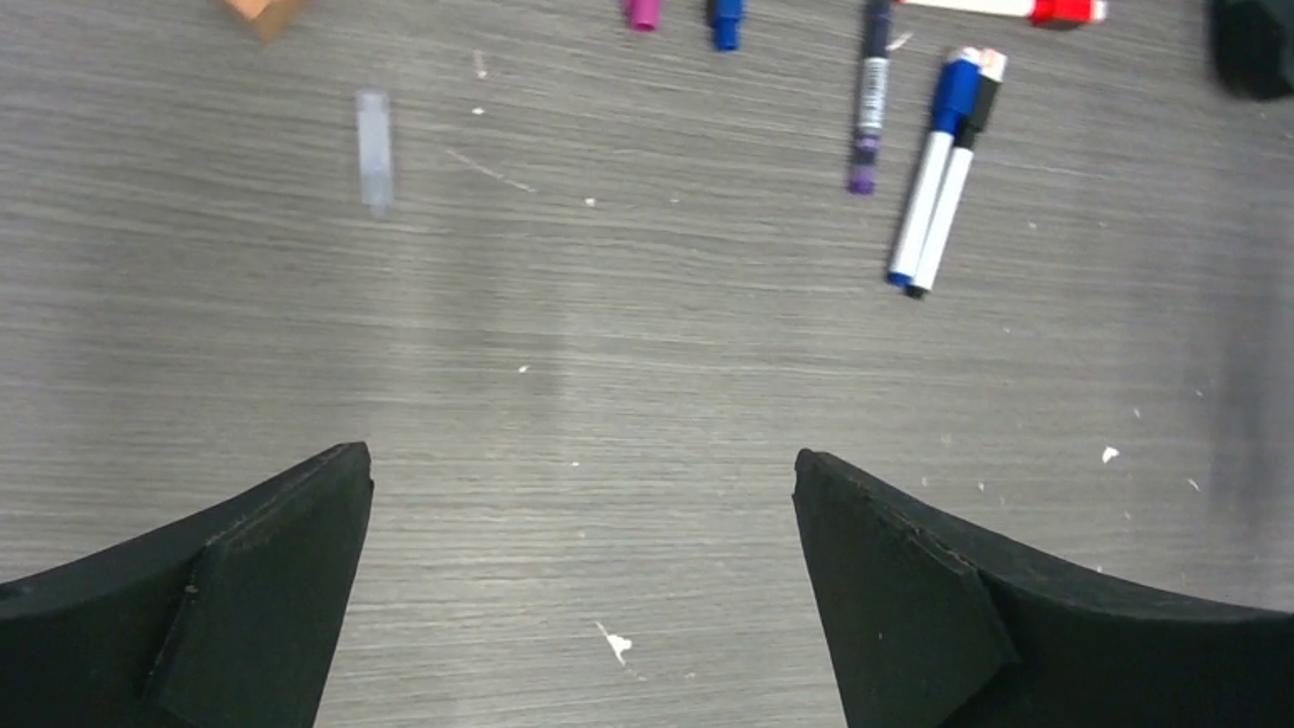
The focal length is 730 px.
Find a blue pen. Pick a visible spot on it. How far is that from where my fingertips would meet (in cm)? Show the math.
Where the fingertips would meet: pixel (580, 460), depth ≈ 14.9 cm
Blue pen: pixel (957, 89), depth ≈ 32.3 cm
Forward = object depth − fingertip depth = 32.3 − 14.9 = 17.4 cm
Right of the fingertips ≈ 16.6 cm
Down from the fingertips ≈ -14.5 cm
Straight-line distance = √(forward² + right² + down²) = √(17.4² + 16.6² + (-14.5)²) = 28.1 cm
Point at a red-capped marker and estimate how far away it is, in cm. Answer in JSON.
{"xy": [1061, 10], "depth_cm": 33.2}
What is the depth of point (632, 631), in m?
0.317
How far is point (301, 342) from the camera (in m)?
0.271
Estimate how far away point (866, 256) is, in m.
0.331
